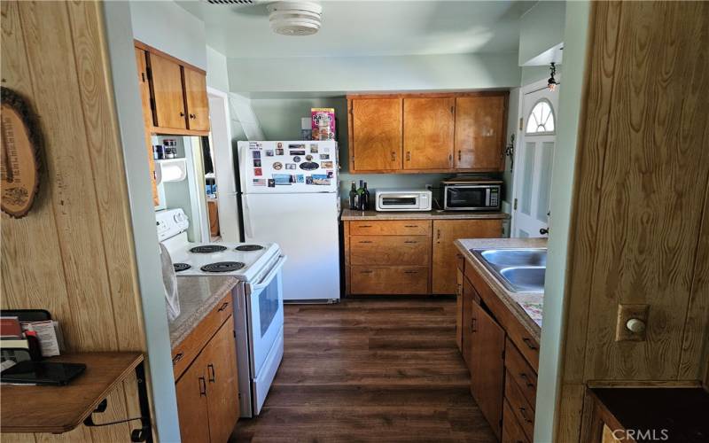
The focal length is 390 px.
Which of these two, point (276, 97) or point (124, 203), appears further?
point (276, 97)

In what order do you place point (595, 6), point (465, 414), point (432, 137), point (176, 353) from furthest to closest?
point (432, 137)
point (465, 414)
point (176, 353)
point (595, 6)

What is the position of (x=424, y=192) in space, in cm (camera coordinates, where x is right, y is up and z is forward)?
(71, 30, 401)

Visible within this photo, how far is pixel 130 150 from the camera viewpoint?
1012mm

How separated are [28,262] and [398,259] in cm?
320

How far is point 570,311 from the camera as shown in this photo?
40.2 inches

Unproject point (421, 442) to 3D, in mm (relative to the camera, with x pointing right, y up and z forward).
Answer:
(359, -1186, 2096)

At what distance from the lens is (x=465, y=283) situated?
8.52 ft

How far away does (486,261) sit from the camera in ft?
7.37

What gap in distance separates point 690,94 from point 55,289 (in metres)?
1.68

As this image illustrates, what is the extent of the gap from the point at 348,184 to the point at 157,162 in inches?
90.2

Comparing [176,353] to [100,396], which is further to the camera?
[176,353]

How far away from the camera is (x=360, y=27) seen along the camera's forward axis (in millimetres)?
2686

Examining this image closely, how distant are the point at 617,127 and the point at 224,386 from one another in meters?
1.97

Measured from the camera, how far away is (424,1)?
223 centimetres

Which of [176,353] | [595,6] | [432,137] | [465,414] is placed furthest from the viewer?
[432,137]

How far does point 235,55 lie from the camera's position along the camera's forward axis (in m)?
3.46

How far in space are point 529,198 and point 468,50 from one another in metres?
1.41

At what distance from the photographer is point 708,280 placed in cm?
100

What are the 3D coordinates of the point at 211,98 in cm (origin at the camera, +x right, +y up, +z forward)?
(-128, 110, 349)

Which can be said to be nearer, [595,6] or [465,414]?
[595,6]

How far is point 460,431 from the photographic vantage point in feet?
7.11

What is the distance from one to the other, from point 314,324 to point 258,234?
1028 mm
